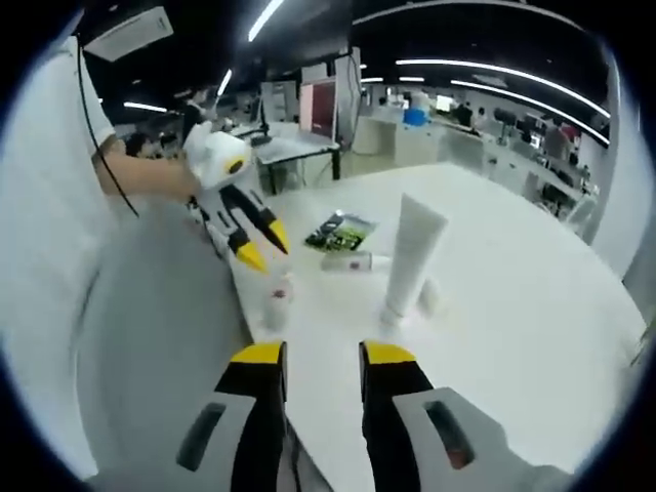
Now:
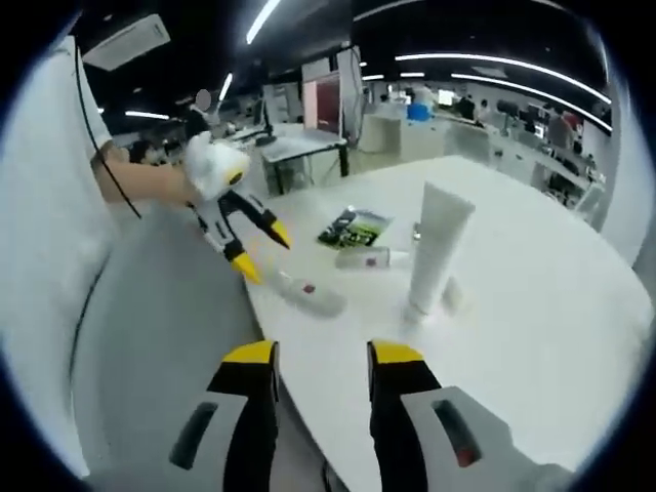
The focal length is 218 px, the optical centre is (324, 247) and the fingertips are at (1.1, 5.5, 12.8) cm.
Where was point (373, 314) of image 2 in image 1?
[355, 315]
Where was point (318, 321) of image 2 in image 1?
[302, 321]
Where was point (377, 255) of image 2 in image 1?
[360, 259]
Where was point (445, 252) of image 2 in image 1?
[420, 260]
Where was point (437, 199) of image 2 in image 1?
[412, 211]
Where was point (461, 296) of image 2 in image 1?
[438, 300]
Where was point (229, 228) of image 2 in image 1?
[232, 217]
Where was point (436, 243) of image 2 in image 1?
[412, 251]
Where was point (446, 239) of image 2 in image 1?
[421, 248]
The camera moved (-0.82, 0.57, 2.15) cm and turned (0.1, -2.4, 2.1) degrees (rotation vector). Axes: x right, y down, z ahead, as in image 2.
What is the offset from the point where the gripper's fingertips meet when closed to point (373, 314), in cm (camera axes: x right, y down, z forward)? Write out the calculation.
In image 1: (355, 315)
Lens distortion: small
Corrected for the turn = (355, 315) rotated by (-0.1, 2.4, -2.1) degrees = (367, 315)
Shift in x = 367 - 373 = -6 px, too small to triangulate
Estimated depth: about 29.9 cm
Right of the camera: about 7.2 cm
Down from the camera: about 9.6 cm
From the fingertips = (right, down, depth) - fingertips = (7.2, 9.6, 29.9) - (1.1, 5.5, 12.8) = (6.1, 4.1, 17.1) cm
Is that point where the fingertips would close? no
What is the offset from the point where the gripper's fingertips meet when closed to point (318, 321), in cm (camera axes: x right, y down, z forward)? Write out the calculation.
In image 1: (302, 321)
Lens distortion: small
Corrected for the turn = (302, 321) rotated by (-0.1, 2.4, -2.1) degrees = (314, 322)
Shift in x = 314 - 318 = -4 px, too small to triangulate
Estimated depth: about 30.1 cm
Right of the camera: about -0.8 cm
Down from the camera: about 10.6 cm
From the fingertips = (right, down, depth) - fingertips = (-0.8, 10.6, 30.1) - (1.1, 5.5, 12.8) = (-1.9, 5.1, 17.3) cm
Is that point where the fingertips would close? no
